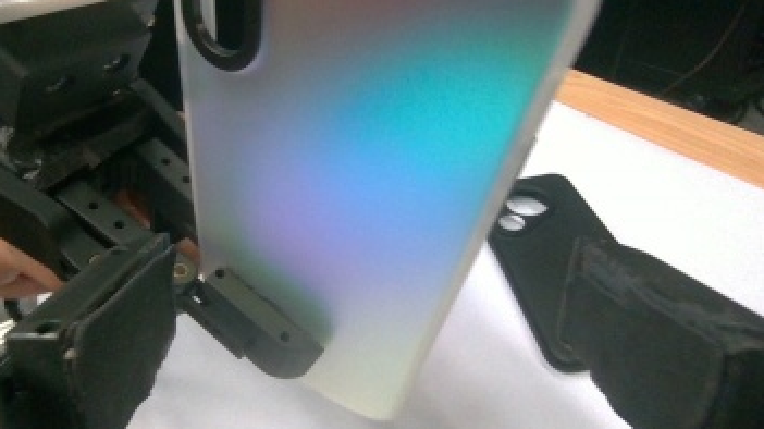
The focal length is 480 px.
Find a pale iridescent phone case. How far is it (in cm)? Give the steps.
Pixel: (360, 136)
Endpoints: (182, 45), (499, 204)
Apparent size = sqrt((499 - 182)^2 + (204 - 45)^2) = 355 px
Real size: about 6.4 cm
Distance from the camera = focal length * real size / apparent size = 480 * 6.4 / 355 = 8.7 cm
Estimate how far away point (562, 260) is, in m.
0.307
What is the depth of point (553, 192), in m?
0.354
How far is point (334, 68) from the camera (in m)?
0.077
